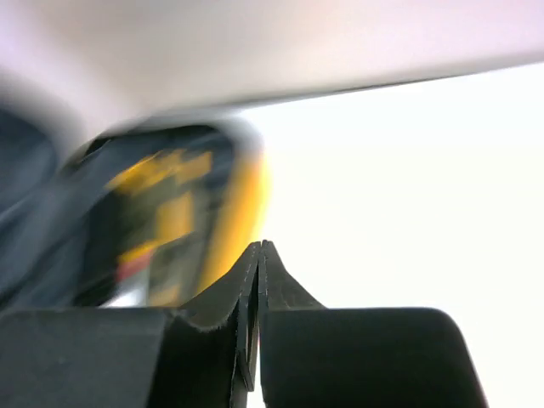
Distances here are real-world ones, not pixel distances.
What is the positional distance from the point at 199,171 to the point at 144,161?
12.5 centimetres

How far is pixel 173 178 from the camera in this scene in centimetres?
54.3

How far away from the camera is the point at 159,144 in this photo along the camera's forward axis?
1.941 ft

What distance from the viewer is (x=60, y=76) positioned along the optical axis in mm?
728

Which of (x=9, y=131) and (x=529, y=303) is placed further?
(x=9, y=131)

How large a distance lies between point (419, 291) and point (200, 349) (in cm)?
39.9

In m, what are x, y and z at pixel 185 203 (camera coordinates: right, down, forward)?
(-0.137, -0.004, 0.524)

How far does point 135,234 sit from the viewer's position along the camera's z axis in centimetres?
54.5

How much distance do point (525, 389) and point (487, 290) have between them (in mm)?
95

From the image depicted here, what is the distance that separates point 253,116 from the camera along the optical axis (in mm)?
671

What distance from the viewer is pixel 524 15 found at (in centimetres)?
43.8

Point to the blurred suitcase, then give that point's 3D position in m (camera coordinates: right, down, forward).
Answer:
(242, 204), at (-0.046, -0.003, 0.498)

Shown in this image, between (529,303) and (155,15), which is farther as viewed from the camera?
(155,15)

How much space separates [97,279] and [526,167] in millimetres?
636

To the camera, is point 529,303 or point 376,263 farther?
point 376,263

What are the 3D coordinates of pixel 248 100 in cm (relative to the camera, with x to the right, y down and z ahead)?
(-5.0, -21.4, 67.9)

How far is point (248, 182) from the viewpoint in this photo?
1.725 ft

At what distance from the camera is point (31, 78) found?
0.703m
